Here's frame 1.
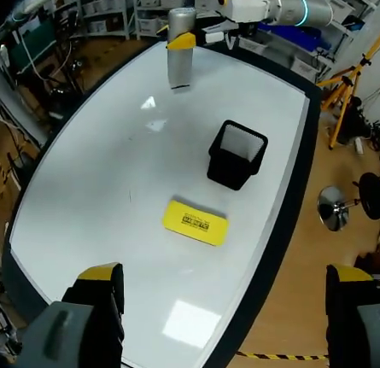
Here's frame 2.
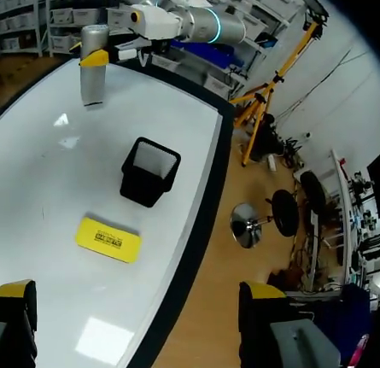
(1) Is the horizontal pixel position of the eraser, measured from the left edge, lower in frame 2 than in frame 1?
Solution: Yes.
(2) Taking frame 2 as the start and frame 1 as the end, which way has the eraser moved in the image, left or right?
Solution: Right.
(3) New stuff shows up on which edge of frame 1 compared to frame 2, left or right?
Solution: Left.
